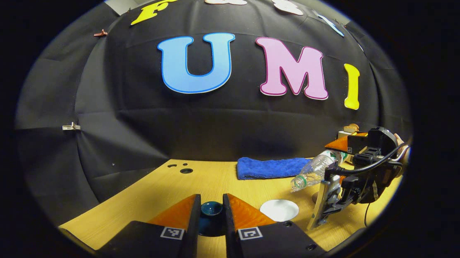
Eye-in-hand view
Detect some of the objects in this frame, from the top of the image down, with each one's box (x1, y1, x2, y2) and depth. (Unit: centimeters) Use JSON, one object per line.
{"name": "blue letter U", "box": [157, 33, 235, 94], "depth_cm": 47.2}
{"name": "pink letter M", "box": [256, 37, 328, 100], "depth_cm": 40.8}
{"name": "blue towel", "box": [237, 157, 311, 180], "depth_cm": 50.0}
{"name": "white plate", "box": [260, 199, 299, 222], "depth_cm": 23.4}

